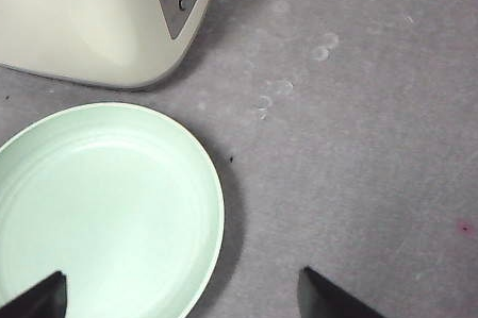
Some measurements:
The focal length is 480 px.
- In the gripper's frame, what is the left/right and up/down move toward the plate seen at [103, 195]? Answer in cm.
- Aligning the claw with the plate seen at [103, 195] in the gripper's own frame takes 6.0 cm left and 7.9 cm down.
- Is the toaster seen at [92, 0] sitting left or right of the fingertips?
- With the gripper as reference, the toaster seen at [92, 0] sits to the left.
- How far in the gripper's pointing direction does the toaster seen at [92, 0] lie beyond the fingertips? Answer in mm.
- In the pointing direction, the distance still to close between the jaws and the toaster seen at [92, 0] is 225 mm.
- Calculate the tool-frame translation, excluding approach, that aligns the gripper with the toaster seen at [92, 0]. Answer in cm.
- Aligning the claw with the toaster seen at [92, 0] in the gripper's own frame takes 5.8 cm left and 6.2 cm up.
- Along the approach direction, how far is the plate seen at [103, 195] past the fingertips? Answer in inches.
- To be level with the plate seen at [103, 195], the gripper must still advance 9.1 in.
